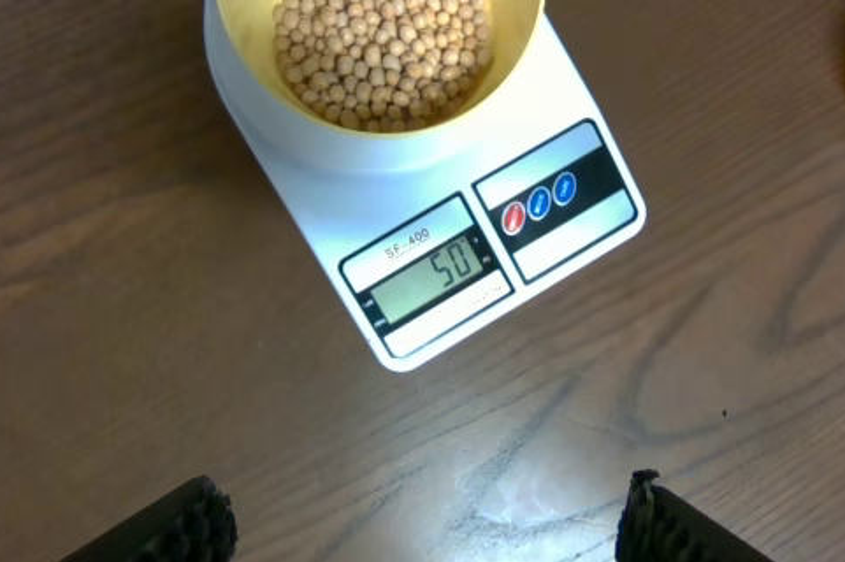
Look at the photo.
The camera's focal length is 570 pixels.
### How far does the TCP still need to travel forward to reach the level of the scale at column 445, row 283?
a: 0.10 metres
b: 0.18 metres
b

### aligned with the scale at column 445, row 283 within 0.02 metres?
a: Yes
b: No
b

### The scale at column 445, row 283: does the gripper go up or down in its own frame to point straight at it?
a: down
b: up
a

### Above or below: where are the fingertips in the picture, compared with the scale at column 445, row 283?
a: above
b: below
b

